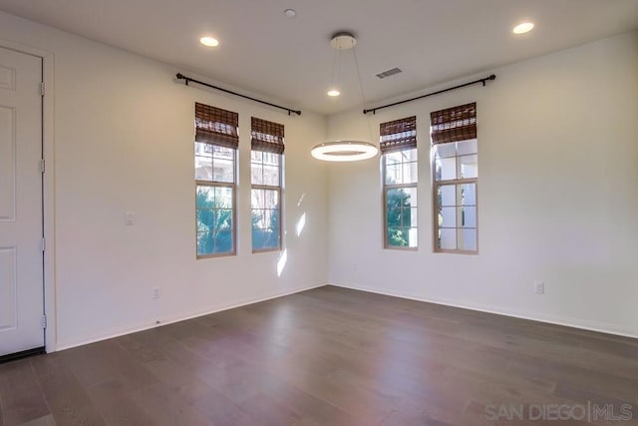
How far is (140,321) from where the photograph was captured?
3.68 m

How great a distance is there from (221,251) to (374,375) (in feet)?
8.86

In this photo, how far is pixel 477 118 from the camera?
14.2 ft

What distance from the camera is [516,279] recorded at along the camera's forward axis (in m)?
4.04

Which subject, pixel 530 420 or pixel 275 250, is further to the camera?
pixel 275 250

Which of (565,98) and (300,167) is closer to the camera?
(565,98)

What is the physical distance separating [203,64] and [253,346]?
10.4ft

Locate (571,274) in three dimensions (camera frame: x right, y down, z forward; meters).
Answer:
(2.74, 0.67, 3.69)

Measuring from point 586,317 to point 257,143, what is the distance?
446 cm

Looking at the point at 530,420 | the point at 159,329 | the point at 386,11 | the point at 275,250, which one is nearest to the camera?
the point at 530,420

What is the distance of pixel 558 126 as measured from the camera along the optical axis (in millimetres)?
3766

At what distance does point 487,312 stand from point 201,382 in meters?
3.40

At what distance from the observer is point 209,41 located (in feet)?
11.2

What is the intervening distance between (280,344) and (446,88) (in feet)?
12.6

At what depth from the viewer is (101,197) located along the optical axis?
3.42 metres

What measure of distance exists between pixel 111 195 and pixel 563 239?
484 cm

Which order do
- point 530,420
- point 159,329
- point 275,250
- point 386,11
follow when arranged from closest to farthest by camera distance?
1. point 530,420
2. point 386,11
3. point 159,329
4. point 275,250

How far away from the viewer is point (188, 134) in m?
4.13

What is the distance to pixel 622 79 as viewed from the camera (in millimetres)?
3436

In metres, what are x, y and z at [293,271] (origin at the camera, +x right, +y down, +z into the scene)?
(-0.41, 0.94, 5.44)

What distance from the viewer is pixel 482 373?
2607 millimetres

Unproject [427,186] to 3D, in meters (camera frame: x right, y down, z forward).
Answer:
(1.52, -0.38, 4.80)

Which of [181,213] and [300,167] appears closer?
[181,213]
